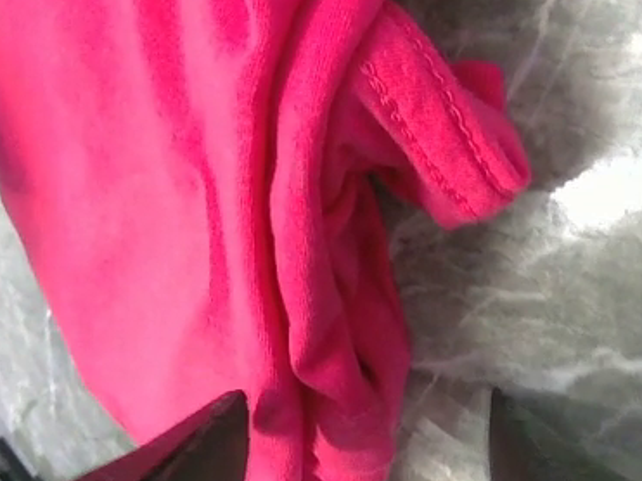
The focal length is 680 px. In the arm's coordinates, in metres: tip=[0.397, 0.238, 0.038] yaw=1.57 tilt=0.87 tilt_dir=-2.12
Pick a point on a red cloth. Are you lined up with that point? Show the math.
Red cloth: pixel (192, 83)
Where the gripper would land if lowered straight down: (365, 407)
Error right in the picture ≈ -0.029 m
Error up in the picture ≈ 0.067 m
Picture right, in the arm's axes = (cos(yaw), sin(yaw)) = (cos(1.57), sin(1.57)) = (0.001, 1.000)
Picture up, in the arm's axes = (-sin(yaw), cos(yaw)) = (-1.000, 0.001)
Move = error right × picture right + error up × picture up = -0.029 × (0.001, 1.000) + 0.067 × (-1.000, 0.001) = (-0.067, -0.029) m
New position = tip + move = (0.397, 0.238) + (-0.067, -0.029) = (0.330, 0.209) m
Length of the move = √((-0.067)² + (-0.029)²) = 0.073 m
Lined up (within 0.02 m)? 0.073 ≥ 0.02, so no
